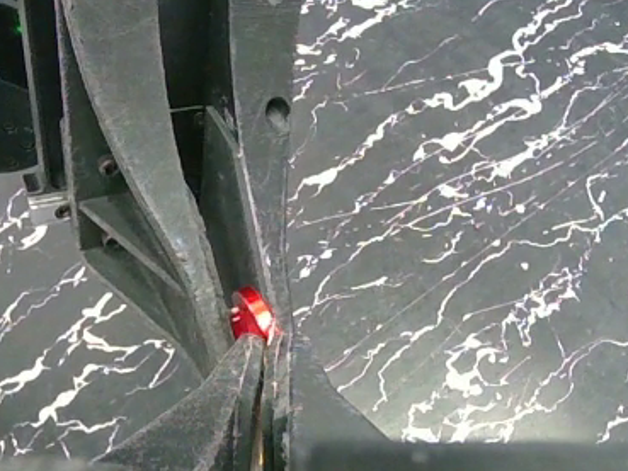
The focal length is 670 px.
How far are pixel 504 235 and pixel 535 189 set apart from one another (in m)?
0.049

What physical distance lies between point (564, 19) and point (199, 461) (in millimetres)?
624

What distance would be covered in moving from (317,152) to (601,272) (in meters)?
0.236

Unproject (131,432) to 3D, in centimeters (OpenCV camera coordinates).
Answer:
(-12.5, 13.5, 44.9)

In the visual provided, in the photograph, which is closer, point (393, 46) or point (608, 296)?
point (608, 296)

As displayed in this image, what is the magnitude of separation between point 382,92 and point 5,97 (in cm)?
37.2

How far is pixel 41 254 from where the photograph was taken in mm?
518

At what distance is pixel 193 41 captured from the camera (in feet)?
0.614

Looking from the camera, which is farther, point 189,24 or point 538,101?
point 538,101

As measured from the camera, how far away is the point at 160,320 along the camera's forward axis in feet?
0.667

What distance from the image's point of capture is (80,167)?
0.194 metres

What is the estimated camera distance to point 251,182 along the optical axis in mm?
185

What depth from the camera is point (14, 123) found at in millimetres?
268

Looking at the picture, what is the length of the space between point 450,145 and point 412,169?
0.039 metres

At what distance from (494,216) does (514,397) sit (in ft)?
0.459

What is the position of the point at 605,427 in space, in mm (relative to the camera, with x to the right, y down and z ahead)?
(192, 127, 436)

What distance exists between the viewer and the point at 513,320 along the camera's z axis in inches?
18.70

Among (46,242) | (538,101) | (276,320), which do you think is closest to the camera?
(276,320)

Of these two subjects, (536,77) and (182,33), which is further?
(536,77)

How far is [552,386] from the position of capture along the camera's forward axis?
1.479 ft

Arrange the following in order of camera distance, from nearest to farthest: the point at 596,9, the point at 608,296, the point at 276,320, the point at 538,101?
the point at 276,320 < the point at 608,296 < the point at 538,101 < the point at 596,9

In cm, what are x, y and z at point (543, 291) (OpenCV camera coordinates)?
(16.6, 4.1, 48.4)

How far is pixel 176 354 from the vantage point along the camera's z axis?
0.474 meters
